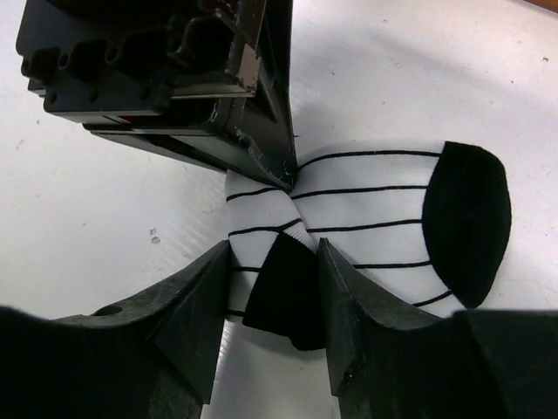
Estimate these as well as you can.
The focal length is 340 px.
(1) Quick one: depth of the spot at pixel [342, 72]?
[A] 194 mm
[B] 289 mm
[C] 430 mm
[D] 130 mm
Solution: [A]
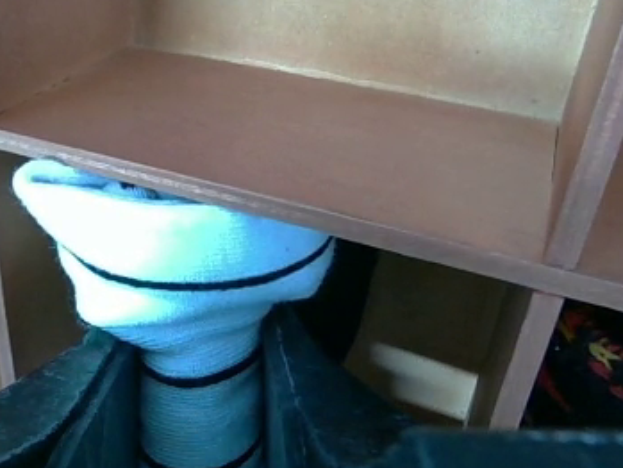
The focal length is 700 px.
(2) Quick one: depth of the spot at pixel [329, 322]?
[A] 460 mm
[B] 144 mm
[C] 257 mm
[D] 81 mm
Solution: [B]
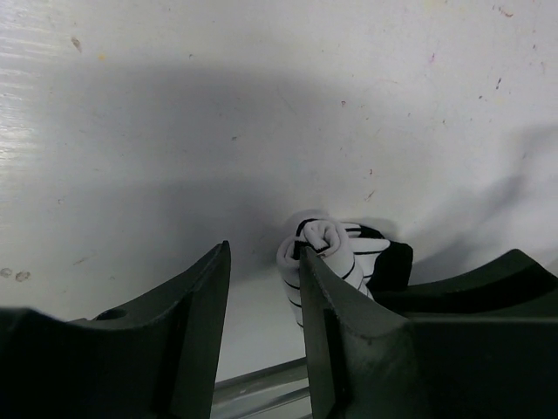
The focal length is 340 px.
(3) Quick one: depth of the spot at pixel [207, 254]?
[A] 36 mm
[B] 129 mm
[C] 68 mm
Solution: [B]
